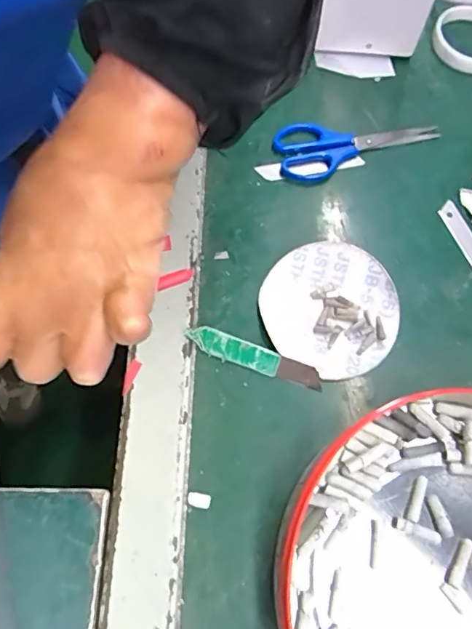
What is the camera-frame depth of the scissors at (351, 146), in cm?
50.7
